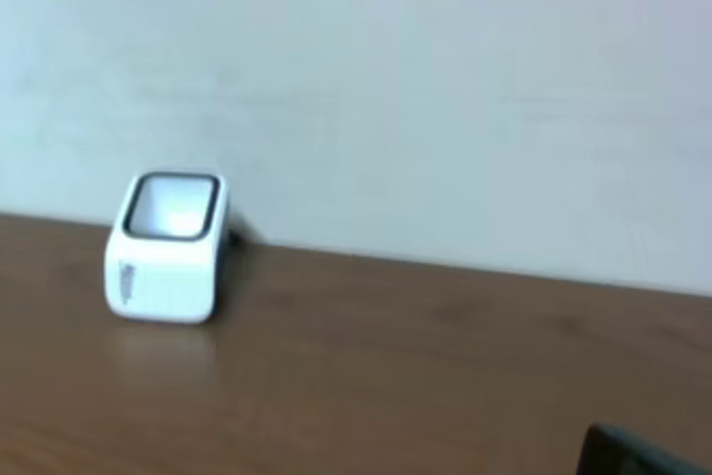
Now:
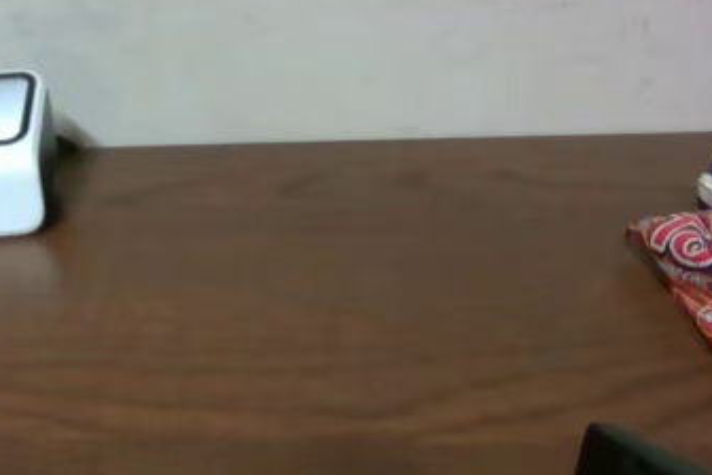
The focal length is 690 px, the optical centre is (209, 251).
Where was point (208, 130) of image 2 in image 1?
[368, 242]
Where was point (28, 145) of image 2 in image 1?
[208, 244]
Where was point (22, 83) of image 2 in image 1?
[208, 184]
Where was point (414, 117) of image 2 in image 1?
[577, 259]
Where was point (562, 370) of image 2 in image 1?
out of view
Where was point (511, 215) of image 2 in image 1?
[674, 381]
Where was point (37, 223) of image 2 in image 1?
[205, 315]
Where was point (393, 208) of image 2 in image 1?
[547, 353]
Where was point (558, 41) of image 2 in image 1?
out of view
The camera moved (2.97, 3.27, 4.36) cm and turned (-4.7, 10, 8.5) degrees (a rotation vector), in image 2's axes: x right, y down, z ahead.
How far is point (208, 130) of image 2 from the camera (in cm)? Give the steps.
Match in image 1: (368, 242)
Lens distortion: small
Corrected for the turn = (368, 242) rotated by (4.7, -10, -8.5) degrees = (239, 172)
Disparity in y = 172 − 130 = 42 px
Pixels from centre = 172 − 251 = -79 px
Depth = (focal length × move down − pixels from centre × move ahead) / disparity = (690 × 3.27 − (-79) × 4.36) / 42 = (2256.3 − (-344.44)) / 42 = 2600.74 / 42 = 61.9 cm
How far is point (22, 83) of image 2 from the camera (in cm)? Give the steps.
Match in image 1: (208, 184)
Lens distortion: small
Corrected for the turn = (208, 184) rotated by (4.7, -10, -8.5) degrees = (71, 135)
Disparity in y = 135 − 83 = 52 px
Pixels from centre = 135 − 251 = -116 px
Depth = (focal length × move down − pixels from centre × move ahead) / disparity = (690 × 3.27 − (-116) × 4.36) / 52 = (2256.3 − (-505.76)) / 52 = 2762.06 / 52 = 53.1 cm
